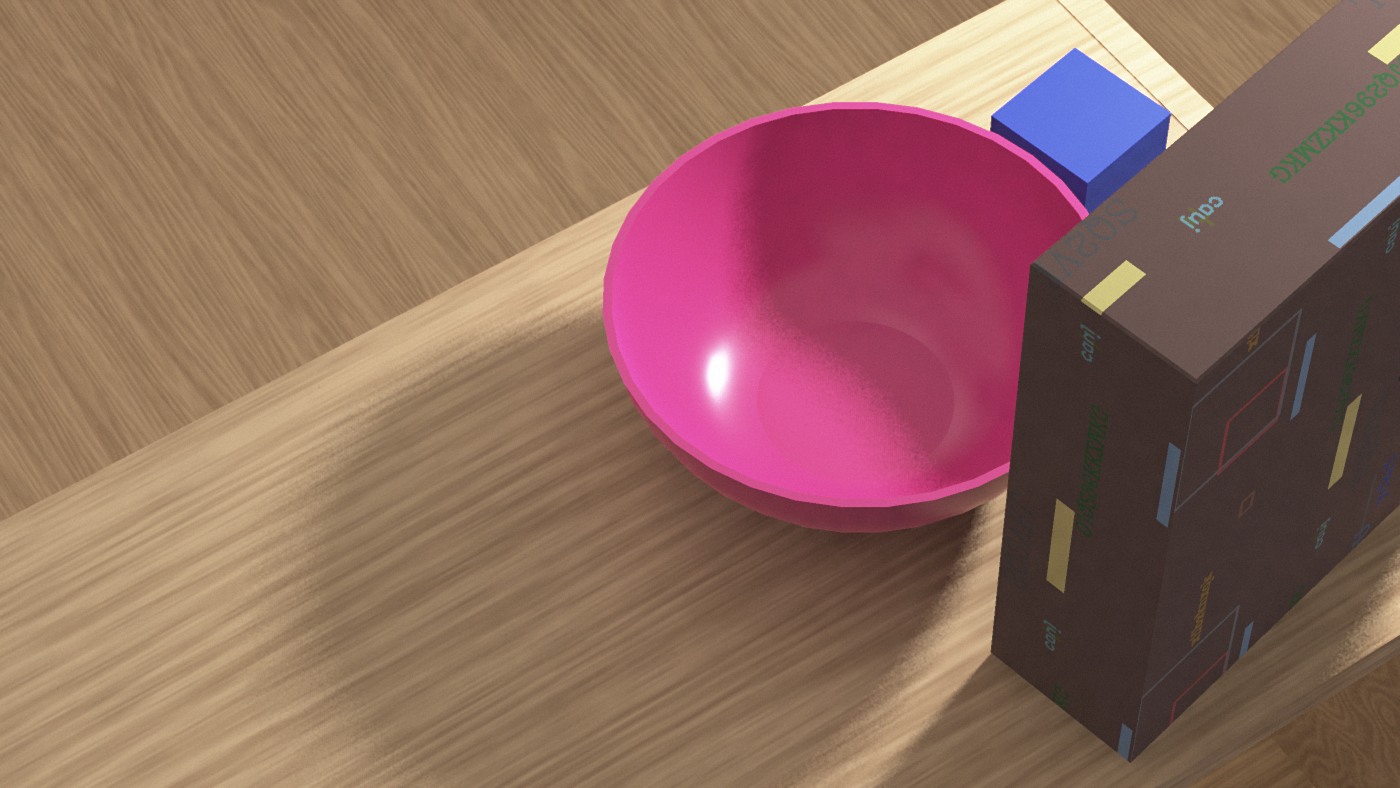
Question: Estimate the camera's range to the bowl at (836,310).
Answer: Somewhere near 1120 mm.

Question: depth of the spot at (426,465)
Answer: The spot at (426,465) sits about 1091 mm away.

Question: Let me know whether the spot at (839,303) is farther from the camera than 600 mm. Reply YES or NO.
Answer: YES

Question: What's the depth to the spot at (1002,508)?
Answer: The depth is 1078 mm.

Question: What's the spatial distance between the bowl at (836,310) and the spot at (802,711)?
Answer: 154 mm or so.

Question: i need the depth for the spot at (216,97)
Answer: Roughly 2940 mm from the viewpoint.

